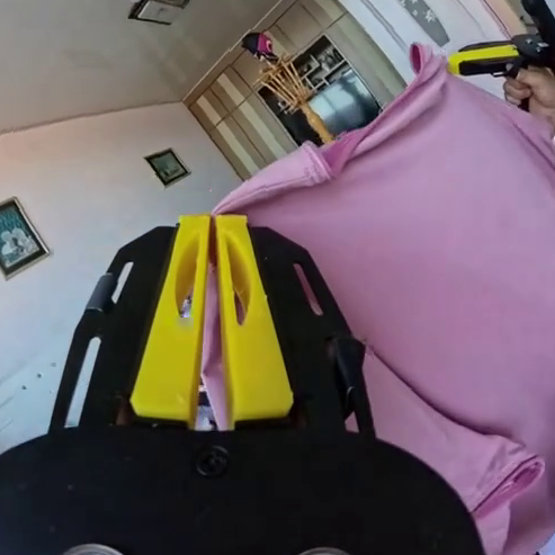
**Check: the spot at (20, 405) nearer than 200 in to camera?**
yes

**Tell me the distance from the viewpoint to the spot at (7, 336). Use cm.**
~188 cm

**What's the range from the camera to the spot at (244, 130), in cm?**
~406 cm

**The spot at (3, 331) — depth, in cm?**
~186 cm

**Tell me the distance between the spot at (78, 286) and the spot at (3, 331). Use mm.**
~773 mm

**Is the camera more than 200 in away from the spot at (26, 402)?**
no

